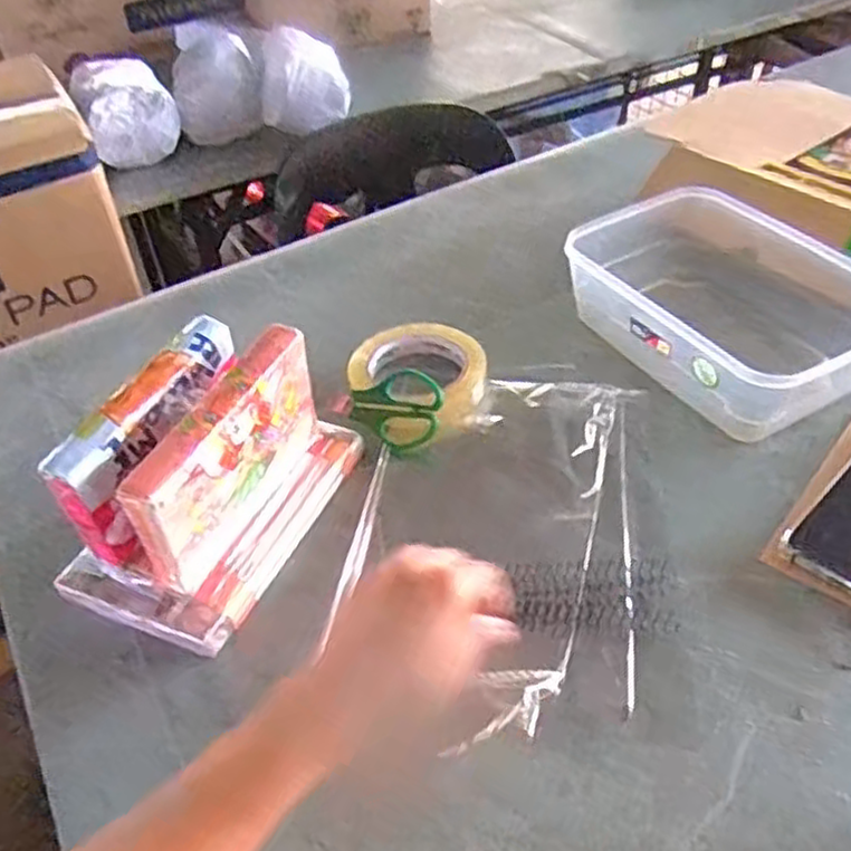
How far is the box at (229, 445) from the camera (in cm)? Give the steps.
Endpoints: (306, 346), (145, 555)
Real span ≈ 15.9 cm
Span in pixels = √((306 - 145)² + (555 - 346)²) = 264 px
Focal length ≈ 810 px
Depth = focal length × real span / span in pixels = 810 × 15.9 / 264 = 48.8 cm
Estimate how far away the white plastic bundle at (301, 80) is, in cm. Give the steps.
Endpoints: (298, 29), (298, 136)
Real span ≈ 16.2 cm
Span in pixels = 136 - 29 = 107 px
Depth = focal length × real span / span in pixels = 810 × 16.2 / 107 = 122.6 cm
